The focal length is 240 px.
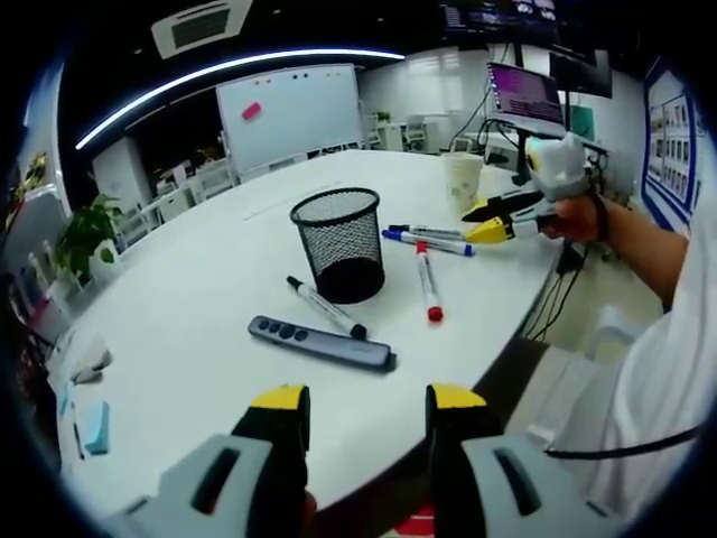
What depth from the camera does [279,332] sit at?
21.1 cm

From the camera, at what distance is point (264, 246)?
1.288 feet

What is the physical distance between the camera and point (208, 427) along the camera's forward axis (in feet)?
0.46

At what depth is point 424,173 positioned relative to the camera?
2.067ft

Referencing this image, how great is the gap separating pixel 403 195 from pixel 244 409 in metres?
0.47

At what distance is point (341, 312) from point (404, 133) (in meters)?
4.58

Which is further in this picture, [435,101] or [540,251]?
[435,101]

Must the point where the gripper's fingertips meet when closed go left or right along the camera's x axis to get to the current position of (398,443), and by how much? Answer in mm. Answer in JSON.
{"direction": "right", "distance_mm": 24}

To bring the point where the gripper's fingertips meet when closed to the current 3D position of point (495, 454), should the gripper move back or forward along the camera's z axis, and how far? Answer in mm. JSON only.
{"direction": "back", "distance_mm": 75}

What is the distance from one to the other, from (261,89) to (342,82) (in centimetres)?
52.5

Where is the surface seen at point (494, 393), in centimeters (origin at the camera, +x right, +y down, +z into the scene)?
(17.8, 16.8, 26.3)

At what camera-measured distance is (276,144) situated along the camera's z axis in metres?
1.16

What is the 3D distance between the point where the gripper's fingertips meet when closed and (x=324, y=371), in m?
0.08

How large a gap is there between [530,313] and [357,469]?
221mm

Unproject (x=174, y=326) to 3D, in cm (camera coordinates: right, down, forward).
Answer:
(-27.8, 7.7, 25.0)

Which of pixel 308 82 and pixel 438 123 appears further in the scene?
pixel 438 123

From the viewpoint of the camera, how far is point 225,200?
2.584 ft

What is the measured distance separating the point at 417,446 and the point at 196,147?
6405 mm

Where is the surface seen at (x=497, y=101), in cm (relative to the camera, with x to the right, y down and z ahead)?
(45.3, -59.4, 55.9)

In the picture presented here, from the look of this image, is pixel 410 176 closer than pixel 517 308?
No

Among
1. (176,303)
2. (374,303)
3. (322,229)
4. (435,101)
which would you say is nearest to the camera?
(322,229)

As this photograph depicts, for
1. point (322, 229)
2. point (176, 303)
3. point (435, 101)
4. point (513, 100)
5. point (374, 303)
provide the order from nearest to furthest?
point (322, 229) → point (374, 303) → point (176, 303) → point (513, 100) → point (435, 101)

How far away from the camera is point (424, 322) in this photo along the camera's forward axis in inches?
8.47

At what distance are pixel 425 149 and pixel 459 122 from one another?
2212 mm

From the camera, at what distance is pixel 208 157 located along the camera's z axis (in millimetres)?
4247

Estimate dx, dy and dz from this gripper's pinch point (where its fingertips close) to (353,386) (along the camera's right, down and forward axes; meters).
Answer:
(-0.008, 0.039, 0.049)

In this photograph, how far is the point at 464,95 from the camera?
10.891 ft
